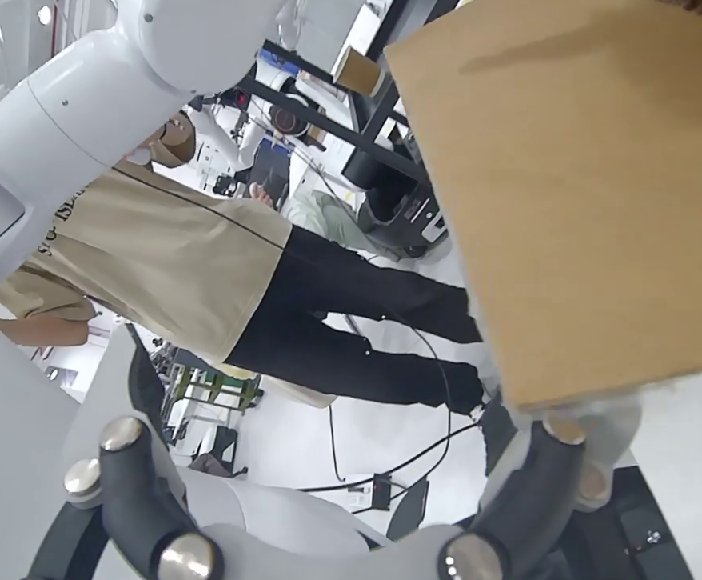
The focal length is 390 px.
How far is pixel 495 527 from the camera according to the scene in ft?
0.206

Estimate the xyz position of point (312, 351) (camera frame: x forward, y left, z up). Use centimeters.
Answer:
(89.8, 9.8, -16.1)

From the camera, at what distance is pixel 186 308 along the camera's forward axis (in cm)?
78.6

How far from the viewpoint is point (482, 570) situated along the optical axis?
5.6 cm

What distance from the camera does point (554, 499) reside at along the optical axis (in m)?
0.065

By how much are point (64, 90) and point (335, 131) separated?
490mm

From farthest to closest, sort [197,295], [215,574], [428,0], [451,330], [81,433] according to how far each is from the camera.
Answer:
[451,330] → [197,295] → [428,0] → [81,433] → [215,574]

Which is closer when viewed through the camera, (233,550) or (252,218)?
(233,550)

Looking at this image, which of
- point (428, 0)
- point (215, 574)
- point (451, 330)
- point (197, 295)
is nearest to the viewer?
point (215, 574)

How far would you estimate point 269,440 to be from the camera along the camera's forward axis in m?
2.553

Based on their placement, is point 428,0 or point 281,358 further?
point 281,358

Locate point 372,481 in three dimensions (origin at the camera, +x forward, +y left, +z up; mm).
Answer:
(1422, -69, -732)

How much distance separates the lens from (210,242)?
80.3 cm

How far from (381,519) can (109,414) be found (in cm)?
144.6

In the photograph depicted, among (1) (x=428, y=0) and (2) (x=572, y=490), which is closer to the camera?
(2) (x=572, y=490)

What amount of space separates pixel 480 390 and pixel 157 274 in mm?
891

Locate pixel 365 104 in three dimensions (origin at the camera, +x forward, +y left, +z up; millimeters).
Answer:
(797, -25, 377)

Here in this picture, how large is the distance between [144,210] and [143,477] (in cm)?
82.4

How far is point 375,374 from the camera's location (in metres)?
0.956

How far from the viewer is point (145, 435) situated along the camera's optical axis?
7.7 centimetres

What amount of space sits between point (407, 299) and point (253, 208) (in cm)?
47.8

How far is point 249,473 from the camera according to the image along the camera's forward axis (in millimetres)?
2683

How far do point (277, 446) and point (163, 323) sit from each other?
6.048 ft
